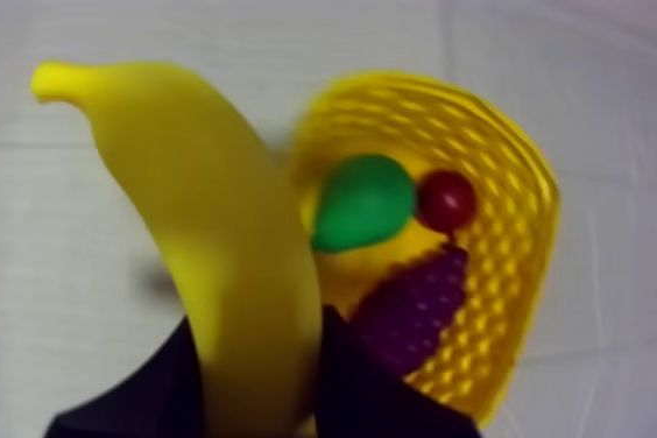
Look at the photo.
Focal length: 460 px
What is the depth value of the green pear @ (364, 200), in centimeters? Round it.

It's roughly 28 centimeters from the lens.

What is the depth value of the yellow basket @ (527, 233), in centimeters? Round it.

It's roughly 27 centimeters from the lens.

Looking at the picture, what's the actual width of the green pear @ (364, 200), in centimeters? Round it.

I'd estimate 7 centimeters.

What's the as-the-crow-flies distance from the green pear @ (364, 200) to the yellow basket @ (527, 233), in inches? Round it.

About 5 inches.

